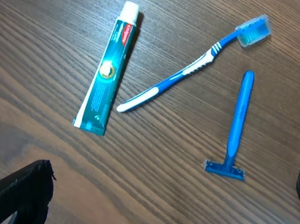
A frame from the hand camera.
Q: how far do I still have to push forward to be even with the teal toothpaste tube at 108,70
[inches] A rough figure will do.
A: roughly 7 in
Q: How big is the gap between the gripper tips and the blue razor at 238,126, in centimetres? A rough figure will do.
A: roughly 18 cm
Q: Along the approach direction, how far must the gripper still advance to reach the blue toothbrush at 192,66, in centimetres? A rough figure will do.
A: roughly 18 cm
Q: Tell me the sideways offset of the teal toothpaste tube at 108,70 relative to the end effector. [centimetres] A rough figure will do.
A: left 7 cm
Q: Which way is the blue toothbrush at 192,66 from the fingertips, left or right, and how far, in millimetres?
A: right 17 mm
